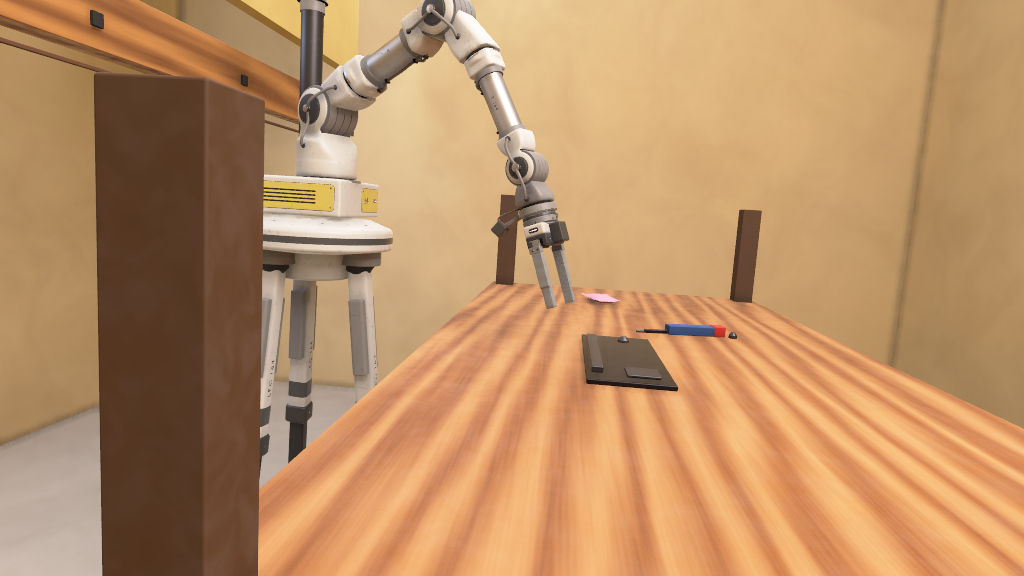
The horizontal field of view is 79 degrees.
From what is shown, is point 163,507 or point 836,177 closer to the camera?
point 163,507

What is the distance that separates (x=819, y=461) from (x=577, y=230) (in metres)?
2.63

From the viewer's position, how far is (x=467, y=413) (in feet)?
2.42

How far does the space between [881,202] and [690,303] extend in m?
1.84

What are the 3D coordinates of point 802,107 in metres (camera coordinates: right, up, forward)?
(1.428, 0.887, 3.075)

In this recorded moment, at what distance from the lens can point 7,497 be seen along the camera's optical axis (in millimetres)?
2025

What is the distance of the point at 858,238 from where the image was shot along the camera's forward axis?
312.3 cm

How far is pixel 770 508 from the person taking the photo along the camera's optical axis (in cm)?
53.8

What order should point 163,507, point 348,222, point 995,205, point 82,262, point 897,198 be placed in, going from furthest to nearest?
point 897,198, point 82,262, point 995,205, point 348,222, point 163,507

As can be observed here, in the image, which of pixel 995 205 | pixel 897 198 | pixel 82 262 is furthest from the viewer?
pixel 897 198

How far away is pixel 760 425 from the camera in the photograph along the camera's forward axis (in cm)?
76.1

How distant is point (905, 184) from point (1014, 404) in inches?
47.75

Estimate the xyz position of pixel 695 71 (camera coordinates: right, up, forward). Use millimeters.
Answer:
(909, 1072, 3100)

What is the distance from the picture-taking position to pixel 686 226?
319.1 cm

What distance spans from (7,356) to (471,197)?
207.1 centimetres

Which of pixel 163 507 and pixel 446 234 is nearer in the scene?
pixel 163 507

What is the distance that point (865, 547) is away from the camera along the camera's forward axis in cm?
48.2

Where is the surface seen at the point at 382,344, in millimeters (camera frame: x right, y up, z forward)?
(-705, -308, 3407)

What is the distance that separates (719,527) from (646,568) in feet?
0.32

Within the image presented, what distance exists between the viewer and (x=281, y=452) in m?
2.52

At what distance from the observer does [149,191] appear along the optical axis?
0.942 feet

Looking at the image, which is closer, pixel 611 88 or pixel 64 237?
pixel 64 237

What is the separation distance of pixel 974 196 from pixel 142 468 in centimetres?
317.9
